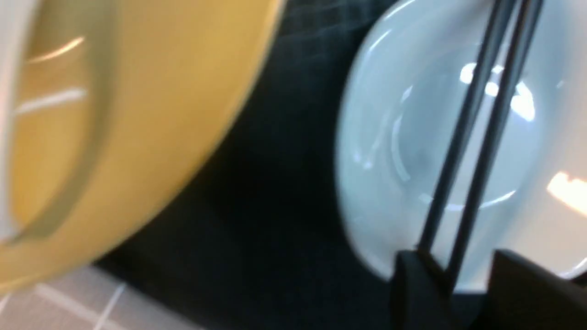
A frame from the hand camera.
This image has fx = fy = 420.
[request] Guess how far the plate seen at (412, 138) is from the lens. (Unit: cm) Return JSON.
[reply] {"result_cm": 20.1}
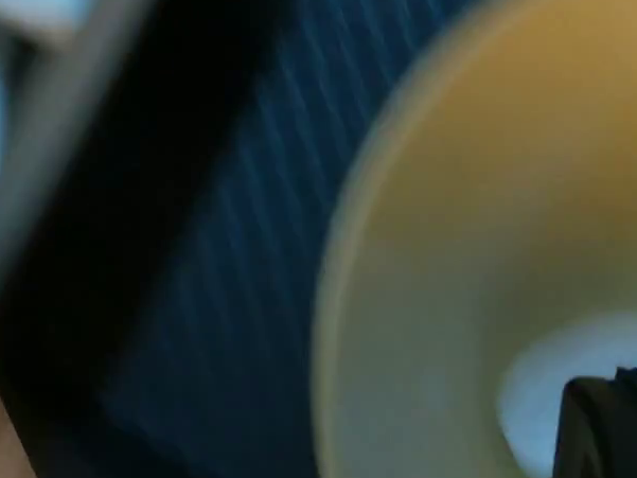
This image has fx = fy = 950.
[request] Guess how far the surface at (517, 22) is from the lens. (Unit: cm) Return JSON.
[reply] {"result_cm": 24.2}
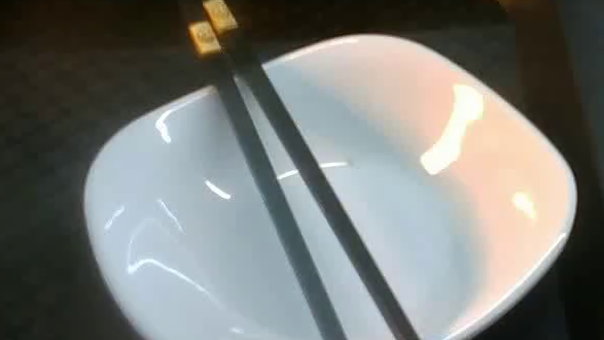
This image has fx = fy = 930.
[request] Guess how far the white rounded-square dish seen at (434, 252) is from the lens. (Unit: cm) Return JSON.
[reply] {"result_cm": 27.5}
